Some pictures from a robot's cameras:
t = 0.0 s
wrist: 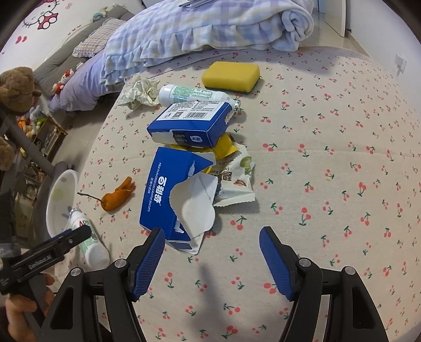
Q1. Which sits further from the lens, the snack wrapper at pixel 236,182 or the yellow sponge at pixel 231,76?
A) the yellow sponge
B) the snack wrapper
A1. A

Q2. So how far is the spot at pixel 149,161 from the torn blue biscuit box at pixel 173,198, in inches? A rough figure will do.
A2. 4 in

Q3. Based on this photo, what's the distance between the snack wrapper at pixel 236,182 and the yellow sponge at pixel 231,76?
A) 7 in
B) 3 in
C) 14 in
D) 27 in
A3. A

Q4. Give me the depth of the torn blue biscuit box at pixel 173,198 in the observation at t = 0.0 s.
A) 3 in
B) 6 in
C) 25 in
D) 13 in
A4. B

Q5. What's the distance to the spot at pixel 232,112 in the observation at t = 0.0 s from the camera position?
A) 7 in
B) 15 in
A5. A

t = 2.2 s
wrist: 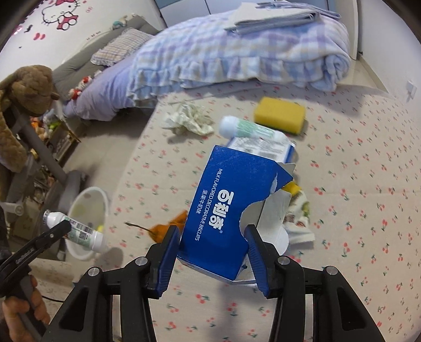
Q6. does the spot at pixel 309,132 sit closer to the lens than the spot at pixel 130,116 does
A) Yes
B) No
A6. A

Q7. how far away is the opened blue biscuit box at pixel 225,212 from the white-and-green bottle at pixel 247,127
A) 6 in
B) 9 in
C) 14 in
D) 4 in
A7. A

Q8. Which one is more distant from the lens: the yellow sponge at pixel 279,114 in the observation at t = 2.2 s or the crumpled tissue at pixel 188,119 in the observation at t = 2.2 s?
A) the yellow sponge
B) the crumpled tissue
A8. B

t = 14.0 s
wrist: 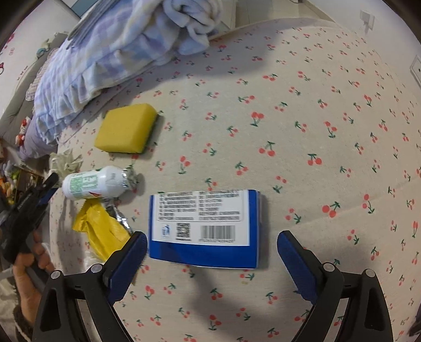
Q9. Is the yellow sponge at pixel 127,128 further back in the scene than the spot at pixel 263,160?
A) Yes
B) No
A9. A

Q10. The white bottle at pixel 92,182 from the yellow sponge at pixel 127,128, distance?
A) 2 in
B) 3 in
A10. B

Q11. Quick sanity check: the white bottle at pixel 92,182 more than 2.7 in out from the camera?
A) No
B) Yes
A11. B

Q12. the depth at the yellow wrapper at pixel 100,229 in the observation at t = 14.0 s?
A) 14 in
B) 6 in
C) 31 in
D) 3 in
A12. B

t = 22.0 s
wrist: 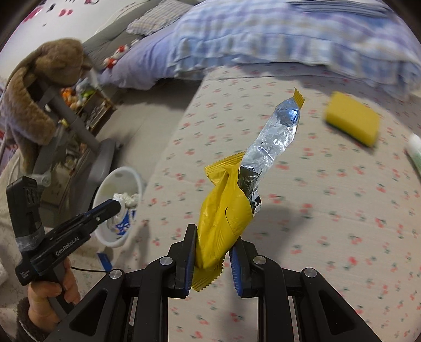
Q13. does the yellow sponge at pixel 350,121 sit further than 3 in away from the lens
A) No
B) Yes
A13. B

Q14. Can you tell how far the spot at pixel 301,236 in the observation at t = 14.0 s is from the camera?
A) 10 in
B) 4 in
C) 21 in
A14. B

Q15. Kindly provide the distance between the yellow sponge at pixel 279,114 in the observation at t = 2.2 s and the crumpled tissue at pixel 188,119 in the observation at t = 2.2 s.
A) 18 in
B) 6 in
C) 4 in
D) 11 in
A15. B

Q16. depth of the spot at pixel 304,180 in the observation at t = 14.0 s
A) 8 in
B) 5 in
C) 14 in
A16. B

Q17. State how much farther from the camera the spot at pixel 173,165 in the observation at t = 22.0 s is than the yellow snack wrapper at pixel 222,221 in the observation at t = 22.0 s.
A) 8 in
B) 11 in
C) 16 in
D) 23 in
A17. A

